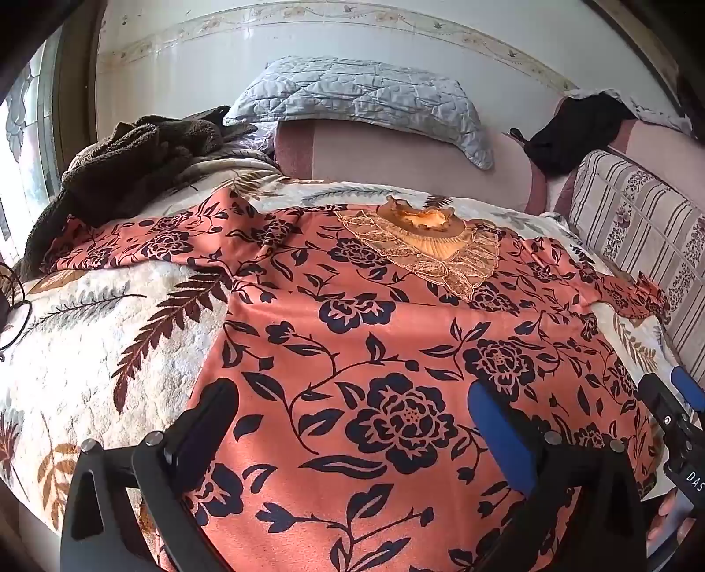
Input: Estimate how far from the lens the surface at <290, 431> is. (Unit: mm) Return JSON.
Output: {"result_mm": 152}
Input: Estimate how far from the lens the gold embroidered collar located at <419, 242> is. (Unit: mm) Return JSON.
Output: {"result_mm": 371}
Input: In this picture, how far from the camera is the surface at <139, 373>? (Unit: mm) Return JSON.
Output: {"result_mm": 161}
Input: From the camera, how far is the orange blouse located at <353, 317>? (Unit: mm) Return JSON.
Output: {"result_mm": 227}
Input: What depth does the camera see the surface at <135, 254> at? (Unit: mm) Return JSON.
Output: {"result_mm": 237}
